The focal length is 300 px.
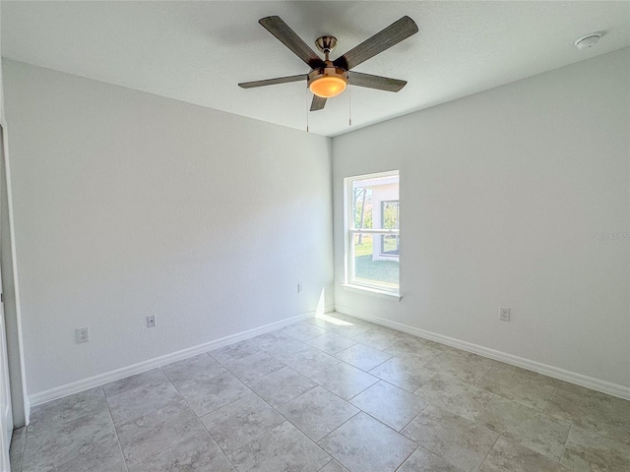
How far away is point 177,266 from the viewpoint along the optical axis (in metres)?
2.83

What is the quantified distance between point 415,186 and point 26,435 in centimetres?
366

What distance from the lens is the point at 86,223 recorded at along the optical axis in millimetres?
2361

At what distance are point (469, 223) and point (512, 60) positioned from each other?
4.43 feet

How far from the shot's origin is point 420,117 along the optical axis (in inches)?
124

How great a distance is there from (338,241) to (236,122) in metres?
1.99

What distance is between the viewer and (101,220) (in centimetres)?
243

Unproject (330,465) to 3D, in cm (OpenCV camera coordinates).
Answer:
(8, 122, 159)

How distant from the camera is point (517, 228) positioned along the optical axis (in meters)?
2.56

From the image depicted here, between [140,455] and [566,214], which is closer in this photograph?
[140,455]

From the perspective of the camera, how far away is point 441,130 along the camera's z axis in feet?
9.85

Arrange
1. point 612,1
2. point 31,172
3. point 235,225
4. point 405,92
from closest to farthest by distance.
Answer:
point 612,1
point 31,172
point 405,92
point 235,225

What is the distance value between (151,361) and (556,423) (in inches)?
122

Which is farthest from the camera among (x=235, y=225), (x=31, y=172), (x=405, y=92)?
(x=235, y=225)

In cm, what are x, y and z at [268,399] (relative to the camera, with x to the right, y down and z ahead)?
(-34, 119, 218)

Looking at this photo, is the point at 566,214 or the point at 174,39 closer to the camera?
the point at 174,39

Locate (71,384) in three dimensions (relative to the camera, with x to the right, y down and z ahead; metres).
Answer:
(-1.87, 1.15, 2.30)

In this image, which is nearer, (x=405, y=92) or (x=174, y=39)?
(x=174, y=39)

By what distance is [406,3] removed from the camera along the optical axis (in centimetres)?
161

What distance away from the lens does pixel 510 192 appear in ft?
8.48

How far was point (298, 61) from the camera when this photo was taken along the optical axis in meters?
2.15

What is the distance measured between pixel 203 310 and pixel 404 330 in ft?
7.23

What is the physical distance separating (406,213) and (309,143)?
5.05 feet
